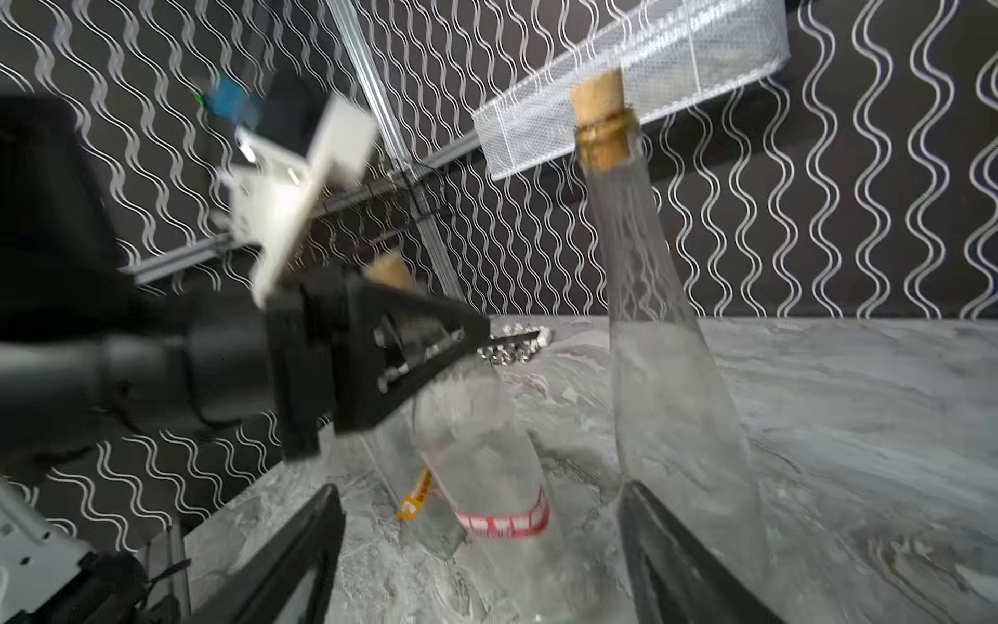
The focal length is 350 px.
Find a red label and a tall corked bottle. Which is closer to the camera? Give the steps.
Red label: at (521, 525), depth: about 21.3 cm
Tall corked bottle: at (681, 438), depth: about 17.8 cm
Depths: 17.8 < 21.3
Closer: tall corked bottle
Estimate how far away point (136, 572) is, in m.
0.366
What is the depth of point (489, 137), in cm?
58.4
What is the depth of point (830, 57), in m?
0.400
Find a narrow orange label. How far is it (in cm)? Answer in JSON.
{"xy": [414, 501], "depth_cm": 33.9}
